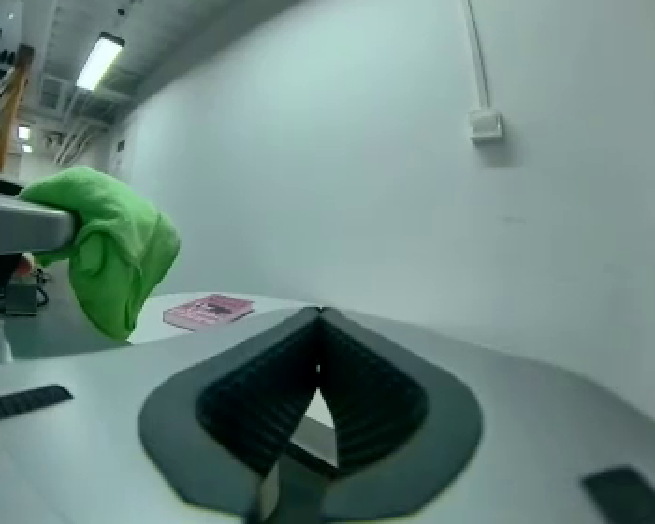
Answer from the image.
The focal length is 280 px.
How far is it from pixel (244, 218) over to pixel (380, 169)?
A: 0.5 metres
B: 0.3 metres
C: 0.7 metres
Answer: C
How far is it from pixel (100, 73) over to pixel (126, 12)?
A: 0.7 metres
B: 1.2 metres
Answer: A
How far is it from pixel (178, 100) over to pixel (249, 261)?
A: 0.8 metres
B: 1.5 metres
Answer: B
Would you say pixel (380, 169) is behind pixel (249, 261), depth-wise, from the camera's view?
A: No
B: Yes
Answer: A
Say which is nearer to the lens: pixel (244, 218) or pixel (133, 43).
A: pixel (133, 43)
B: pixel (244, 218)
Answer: B
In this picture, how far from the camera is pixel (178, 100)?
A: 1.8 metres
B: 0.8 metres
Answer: A
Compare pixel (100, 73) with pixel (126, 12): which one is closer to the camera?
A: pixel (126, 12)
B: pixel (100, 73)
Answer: A
